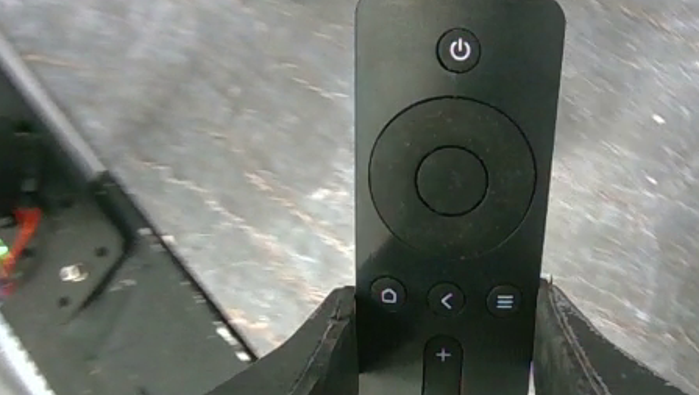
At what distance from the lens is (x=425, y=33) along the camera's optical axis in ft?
0.39

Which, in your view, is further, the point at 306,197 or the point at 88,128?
the point at 88,128

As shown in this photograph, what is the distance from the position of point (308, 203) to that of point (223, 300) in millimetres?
72

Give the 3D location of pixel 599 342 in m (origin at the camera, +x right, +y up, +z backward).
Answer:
(0.040, -0.023, -0.102)

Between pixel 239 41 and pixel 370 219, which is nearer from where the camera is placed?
pixel 370 219

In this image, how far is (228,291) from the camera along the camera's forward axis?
1.215 feet

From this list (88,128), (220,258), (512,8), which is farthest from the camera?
(88,128)

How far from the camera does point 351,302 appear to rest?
5.24 inches

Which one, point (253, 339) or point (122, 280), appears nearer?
point (253, 339)

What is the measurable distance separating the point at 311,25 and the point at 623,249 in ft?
0.63

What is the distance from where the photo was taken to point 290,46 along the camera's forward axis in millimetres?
362

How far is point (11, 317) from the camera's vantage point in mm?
439

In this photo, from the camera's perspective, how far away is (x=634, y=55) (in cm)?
27.7

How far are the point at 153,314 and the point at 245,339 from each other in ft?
0.20

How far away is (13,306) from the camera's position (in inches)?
17.25

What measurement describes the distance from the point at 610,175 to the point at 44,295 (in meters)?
0.33

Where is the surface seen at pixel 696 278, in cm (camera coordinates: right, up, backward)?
(14.2, -3.3, -25.8)

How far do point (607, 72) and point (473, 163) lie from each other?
189 millimetres

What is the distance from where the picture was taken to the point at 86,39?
433 millimetres

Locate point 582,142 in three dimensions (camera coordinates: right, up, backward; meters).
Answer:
(0.102, 0.024, -0.285)

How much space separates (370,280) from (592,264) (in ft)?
0.58

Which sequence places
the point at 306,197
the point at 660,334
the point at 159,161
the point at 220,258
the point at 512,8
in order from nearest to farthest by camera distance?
1. the point at 512,8
2. the point at 660,334
3. the point at 306,197
4. the point at 220,258
5. the point at 159,161

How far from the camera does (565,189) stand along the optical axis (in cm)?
28.7
